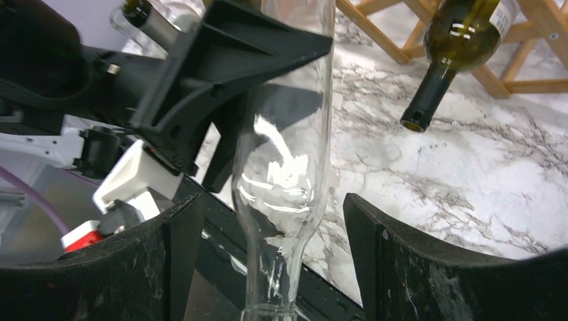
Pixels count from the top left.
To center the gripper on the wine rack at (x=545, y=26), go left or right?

Right

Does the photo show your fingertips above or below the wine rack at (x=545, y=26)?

Below

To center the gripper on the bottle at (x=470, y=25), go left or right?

Right

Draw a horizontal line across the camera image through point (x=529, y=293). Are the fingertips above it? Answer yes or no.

Yes

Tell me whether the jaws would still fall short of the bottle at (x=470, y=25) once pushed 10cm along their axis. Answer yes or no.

Yes

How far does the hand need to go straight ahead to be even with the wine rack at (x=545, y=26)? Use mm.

About 193mm

